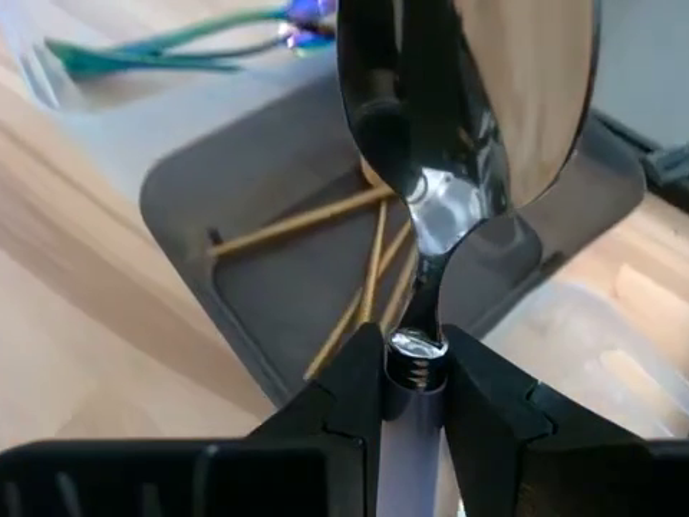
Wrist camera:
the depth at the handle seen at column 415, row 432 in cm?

9.0

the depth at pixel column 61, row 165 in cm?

28.2

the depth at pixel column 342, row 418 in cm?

6.3

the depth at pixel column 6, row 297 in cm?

24.9

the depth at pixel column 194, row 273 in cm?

26.1

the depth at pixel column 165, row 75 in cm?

31.3

